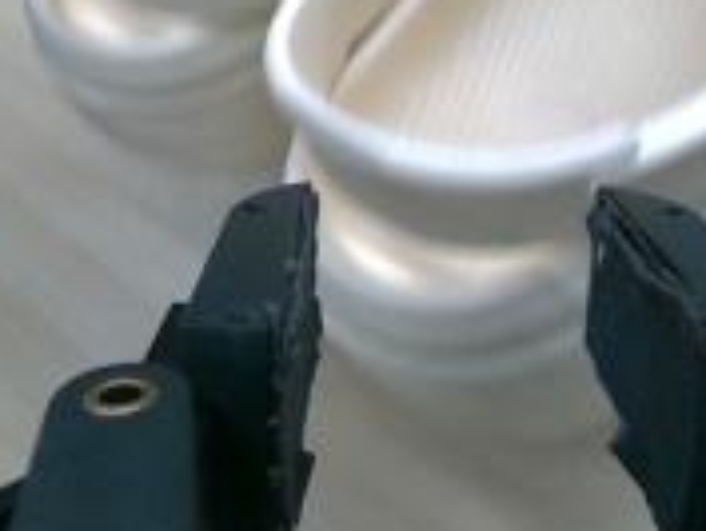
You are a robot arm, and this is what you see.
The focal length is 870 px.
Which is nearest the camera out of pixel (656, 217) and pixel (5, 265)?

pixel (656, 217)

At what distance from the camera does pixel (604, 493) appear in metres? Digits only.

0.260

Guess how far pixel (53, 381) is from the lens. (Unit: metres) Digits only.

0.289

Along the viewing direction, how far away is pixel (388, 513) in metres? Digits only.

0.259

